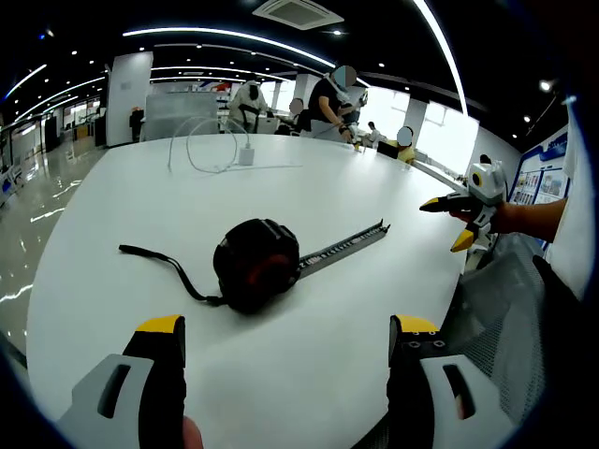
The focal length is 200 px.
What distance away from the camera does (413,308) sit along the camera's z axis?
23.0 centimetres

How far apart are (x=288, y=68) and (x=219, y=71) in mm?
2300

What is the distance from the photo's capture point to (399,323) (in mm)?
92

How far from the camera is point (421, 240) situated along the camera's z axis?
0.401 meters

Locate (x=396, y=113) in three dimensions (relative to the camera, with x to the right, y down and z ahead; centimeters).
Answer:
(303.3, -337.3, 460.9)

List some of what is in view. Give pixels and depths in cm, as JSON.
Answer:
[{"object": "case", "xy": [256, 264], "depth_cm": 16.2}]

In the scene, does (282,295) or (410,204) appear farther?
(410,204)

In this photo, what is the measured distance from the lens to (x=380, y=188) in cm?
66.7

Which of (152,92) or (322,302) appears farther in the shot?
(152,92)

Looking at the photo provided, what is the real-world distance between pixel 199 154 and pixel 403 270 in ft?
2.272

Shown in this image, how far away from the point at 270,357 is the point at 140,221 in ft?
0.982

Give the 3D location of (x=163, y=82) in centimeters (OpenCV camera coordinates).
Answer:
(-406.0, -448.5, 387.0)

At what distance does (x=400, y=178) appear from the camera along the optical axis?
3.126 feet

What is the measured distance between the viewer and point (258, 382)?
13.3 centimetres

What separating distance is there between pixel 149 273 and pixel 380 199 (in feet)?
1.970

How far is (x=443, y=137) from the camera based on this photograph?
3.794 m

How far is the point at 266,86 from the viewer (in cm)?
547.8

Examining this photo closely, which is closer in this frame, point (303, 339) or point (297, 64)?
point (303, 339)
